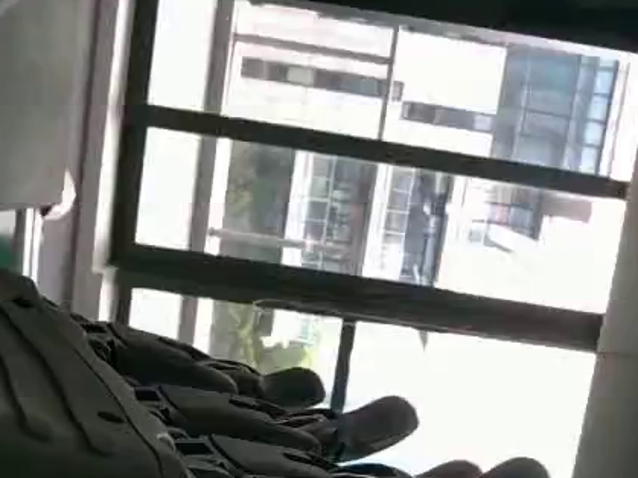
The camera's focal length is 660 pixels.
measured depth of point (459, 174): 7 feet.
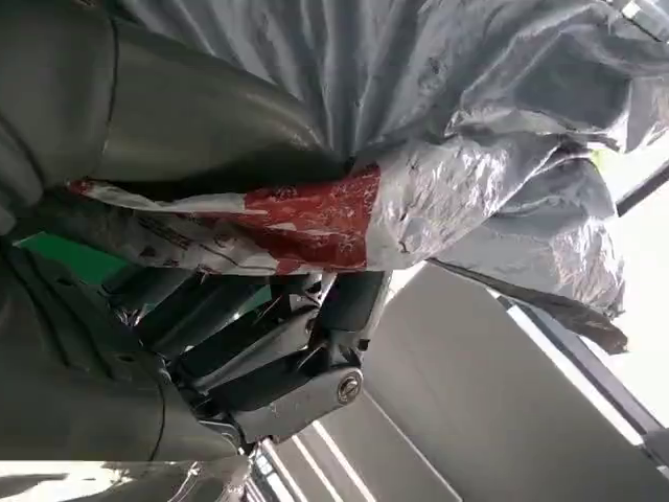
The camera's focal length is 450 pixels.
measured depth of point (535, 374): 6 feet.
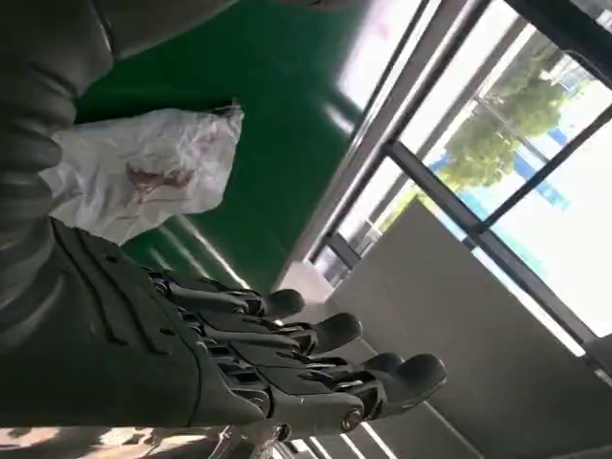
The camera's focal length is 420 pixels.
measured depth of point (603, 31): 5 feet.
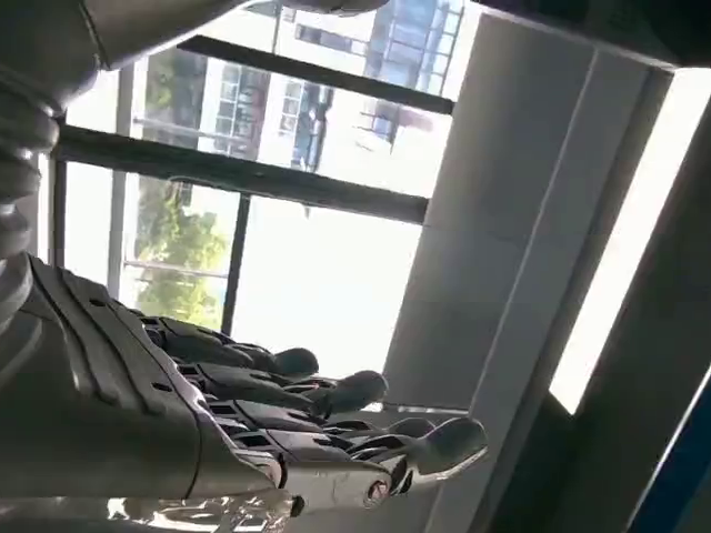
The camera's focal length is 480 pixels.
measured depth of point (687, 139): 4 feet.
